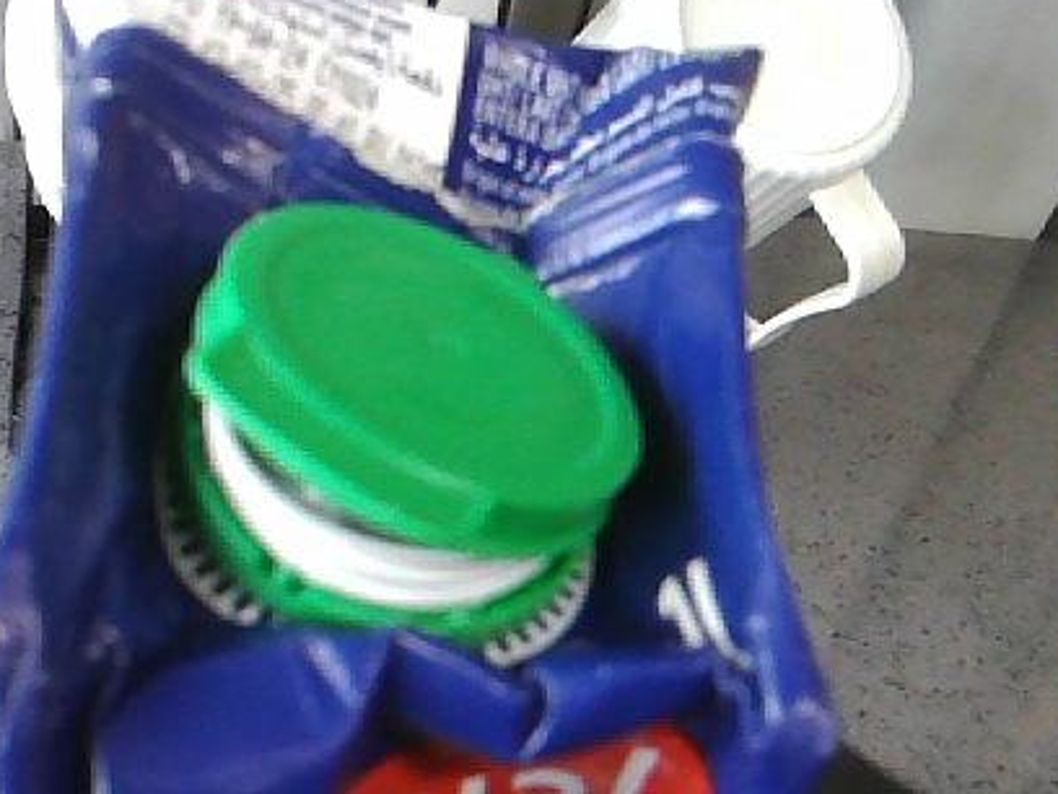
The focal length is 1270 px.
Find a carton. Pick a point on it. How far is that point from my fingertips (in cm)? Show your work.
Where the fingertips would meet: pixel (382, 731), depth ≈ 11.6 cm
Carton: pixel (387, 655), depth ≈ 7.1 cm
Ahead = object depth − fingertip depth = 7.1 − 11.6 = -4.5 cm
Right of the fingertips ≈ 0.0 cm
Down from the fingertips ≈ -1.7 cm
Total distance = √(ahead² + right² + down²) = √((-4.5)² + 0.0² + (-1.7)²) = 4.8 cm
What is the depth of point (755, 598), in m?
0.08
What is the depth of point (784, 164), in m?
0.31
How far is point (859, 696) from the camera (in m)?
0.34
